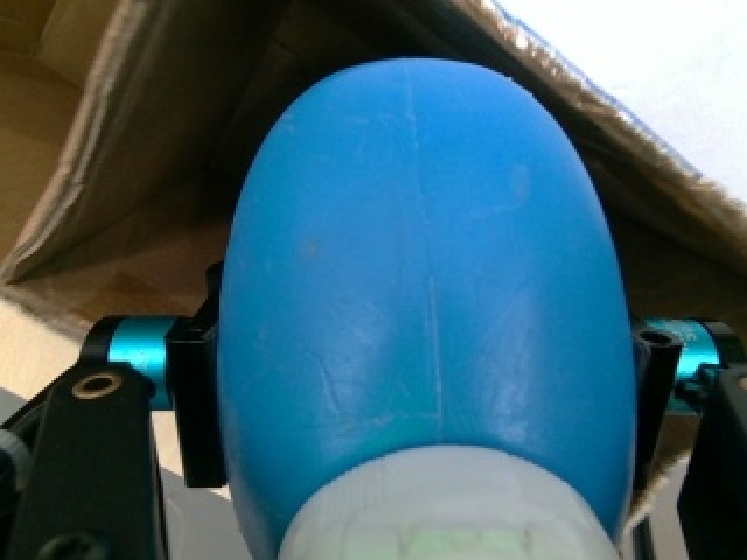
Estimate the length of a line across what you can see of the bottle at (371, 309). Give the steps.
True size: about 6.0 cm
Endpoints: (220, 309), (626, 309)
Apparent size = 626 - 220 = 406 px
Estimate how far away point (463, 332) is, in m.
0.066
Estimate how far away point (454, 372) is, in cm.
6.4
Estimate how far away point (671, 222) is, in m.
0.125
